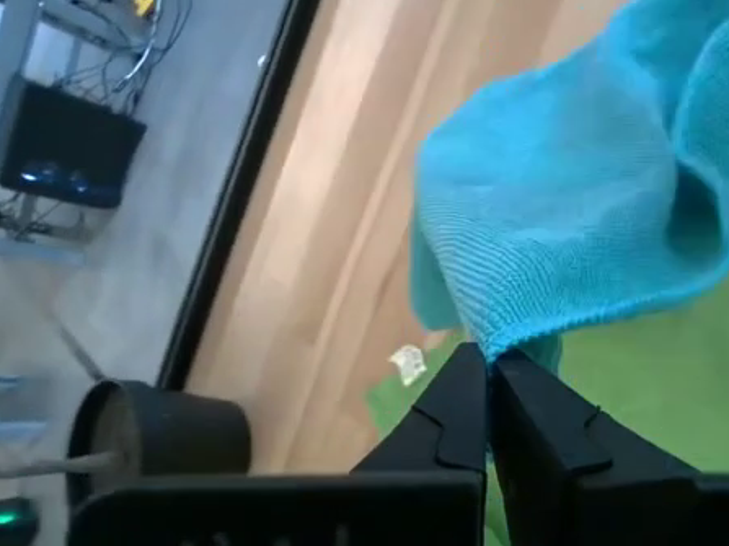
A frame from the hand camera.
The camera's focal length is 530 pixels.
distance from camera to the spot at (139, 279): 100.8 in
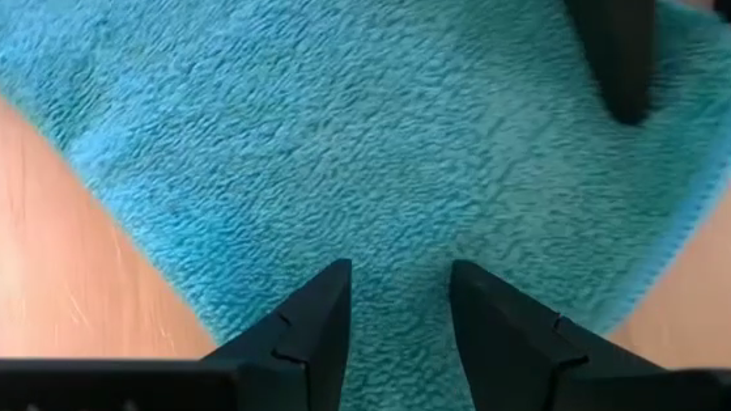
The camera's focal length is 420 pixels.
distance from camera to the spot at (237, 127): 5.4 in
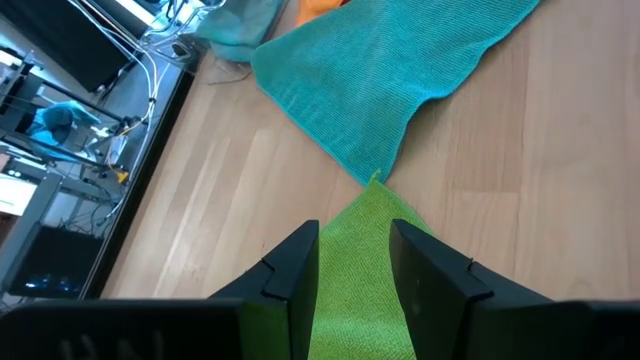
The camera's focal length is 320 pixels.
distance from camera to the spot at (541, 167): 7.6 in
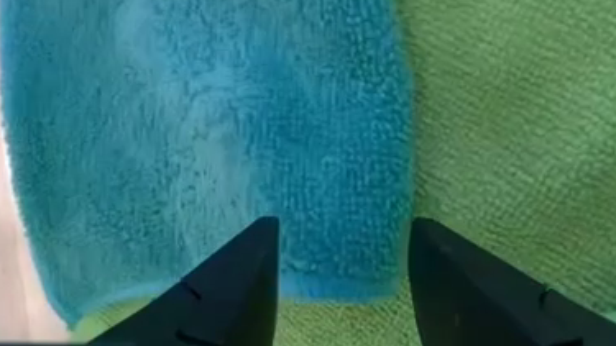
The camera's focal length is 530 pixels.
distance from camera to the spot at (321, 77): 5.4 in
